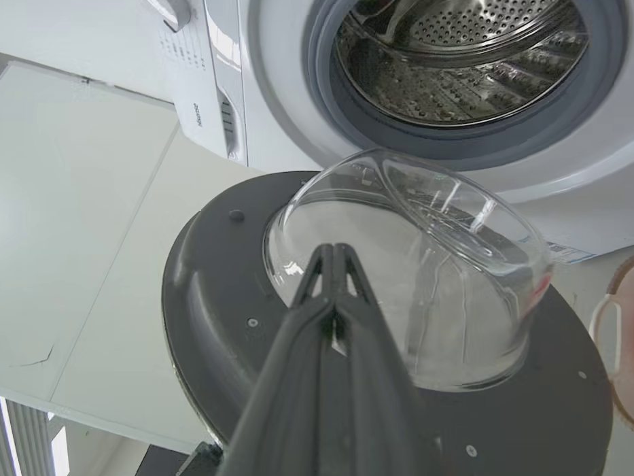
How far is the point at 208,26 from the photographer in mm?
387

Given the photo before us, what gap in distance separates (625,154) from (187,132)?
2.173 feet

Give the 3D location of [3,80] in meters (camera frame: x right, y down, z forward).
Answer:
(-1.290, -0.648, 1.381)

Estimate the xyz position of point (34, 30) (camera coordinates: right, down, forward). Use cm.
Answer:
(-107.4, -78.9, 127.0)

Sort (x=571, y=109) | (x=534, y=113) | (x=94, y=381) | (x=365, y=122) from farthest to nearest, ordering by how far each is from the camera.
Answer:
1. (x=94, y=381)
2. (x=365, y=122)
3. (x=534, y=113)
4. (x=571, y=109)

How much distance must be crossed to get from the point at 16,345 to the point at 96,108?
922 mm

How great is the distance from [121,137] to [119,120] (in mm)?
88

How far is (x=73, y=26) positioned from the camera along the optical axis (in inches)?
47.49

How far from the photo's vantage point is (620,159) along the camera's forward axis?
1.330 ft

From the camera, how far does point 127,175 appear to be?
1.290 m

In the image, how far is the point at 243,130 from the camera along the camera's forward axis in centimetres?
55.2

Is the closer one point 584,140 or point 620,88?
point 620,88

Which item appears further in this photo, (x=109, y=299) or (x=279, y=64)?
(x=109, y=299)

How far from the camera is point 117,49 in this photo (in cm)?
126.1

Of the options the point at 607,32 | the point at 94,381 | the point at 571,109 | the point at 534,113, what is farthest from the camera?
the point at 94,381

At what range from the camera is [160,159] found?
1331 millimetres

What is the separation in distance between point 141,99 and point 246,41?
4.211 feet

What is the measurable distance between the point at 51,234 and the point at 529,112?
143.1 centimetres

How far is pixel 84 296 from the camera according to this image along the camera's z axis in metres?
1.147

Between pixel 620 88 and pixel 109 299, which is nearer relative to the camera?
pixel 620 88

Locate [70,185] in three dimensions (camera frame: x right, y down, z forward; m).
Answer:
(-0.901, -0.190, 1.252)

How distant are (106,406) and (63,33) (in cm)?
133.5

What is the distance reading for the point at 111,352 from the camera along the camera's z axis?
3.656ft
